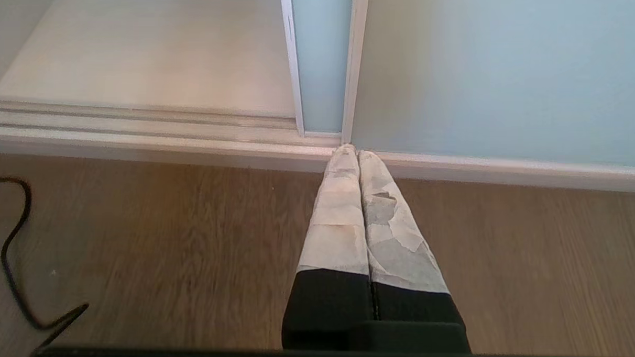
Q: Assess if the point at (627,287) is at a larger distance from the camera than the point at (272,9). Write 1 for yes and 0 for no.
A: 0
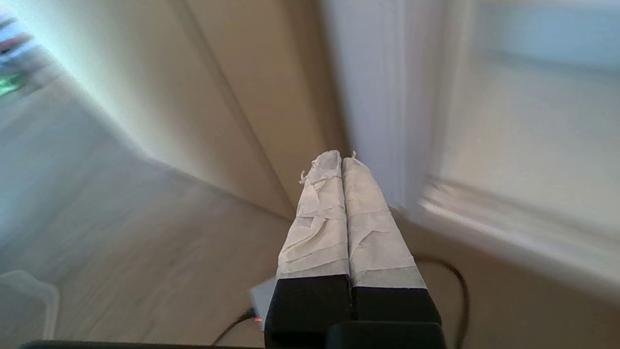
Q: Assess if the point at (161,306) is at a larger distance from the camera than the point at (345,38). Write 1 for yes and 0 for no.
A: 1
